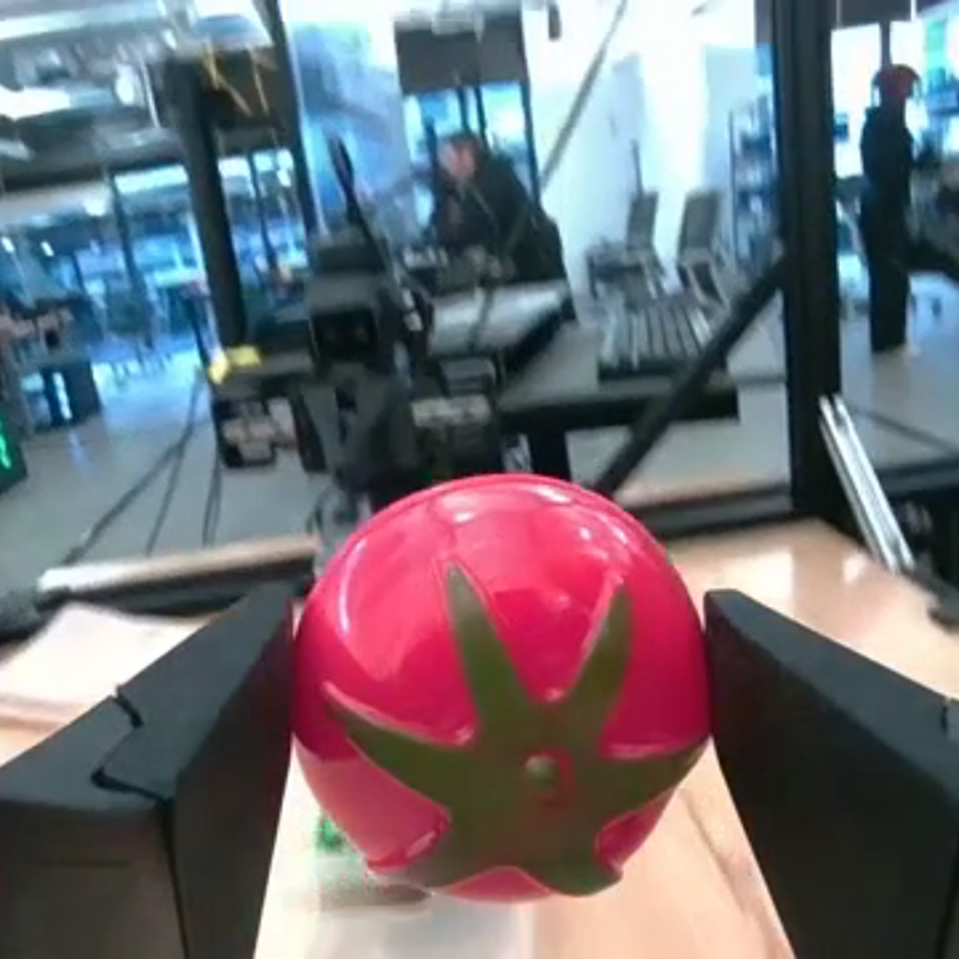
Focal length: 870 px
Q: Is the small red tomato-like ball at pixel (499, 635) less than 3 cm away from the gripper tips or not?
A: yes
